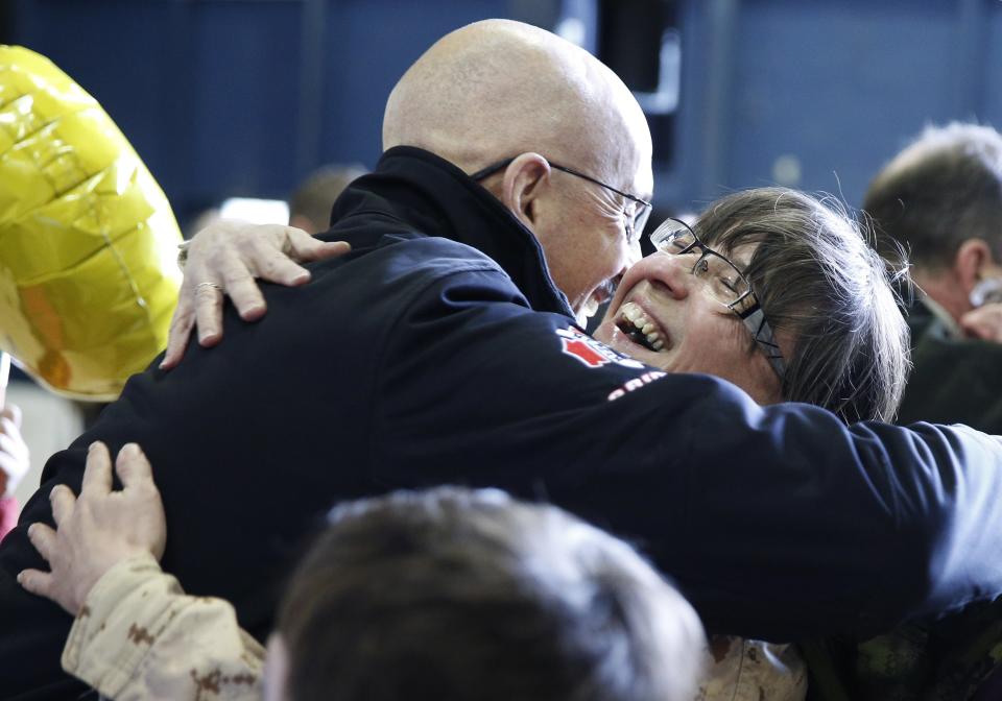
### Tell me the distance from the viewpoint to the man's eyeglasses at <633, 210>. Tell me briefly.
1.58 metres.

